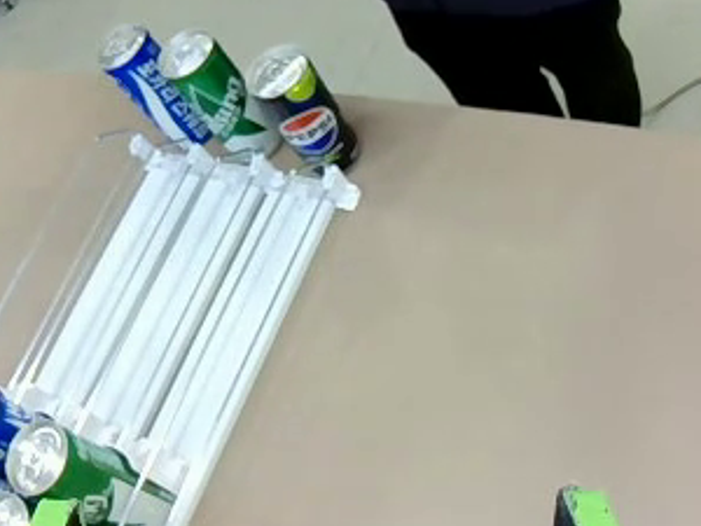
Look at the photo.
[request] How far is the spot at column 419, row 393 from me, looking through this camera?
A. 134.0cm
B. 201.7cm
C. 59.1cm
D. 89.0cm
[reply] C
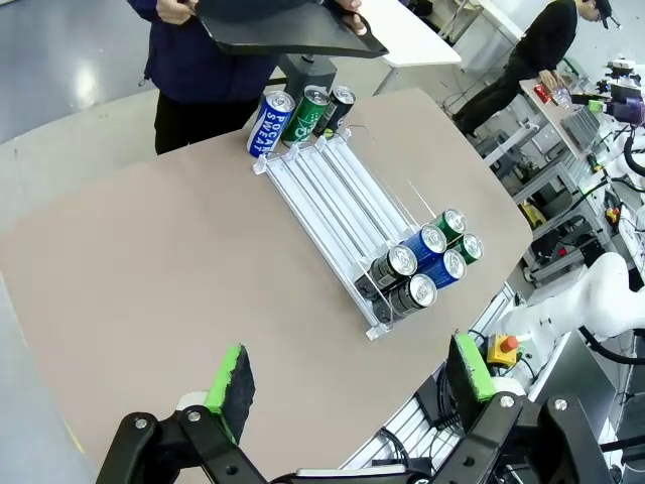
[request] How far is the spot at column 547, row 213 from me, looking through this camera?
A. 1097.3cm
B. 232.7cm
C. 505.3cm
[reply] B
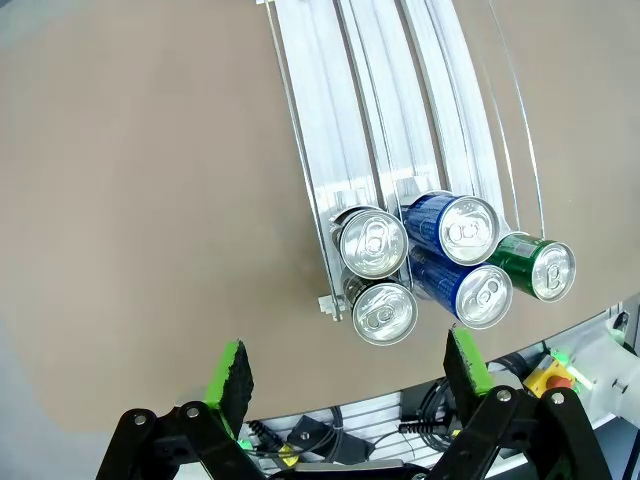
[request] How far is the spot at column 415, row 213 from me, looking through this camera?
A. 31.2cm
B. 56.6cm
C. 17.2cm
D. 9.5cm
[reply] A
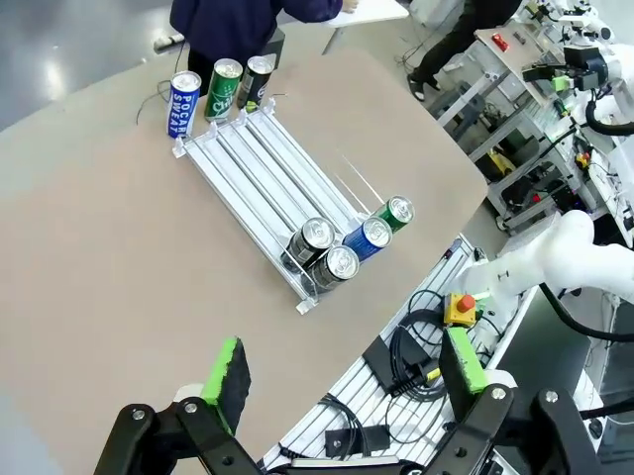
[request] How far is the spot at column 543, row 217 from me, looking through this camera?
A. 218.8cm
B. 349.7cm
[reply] A
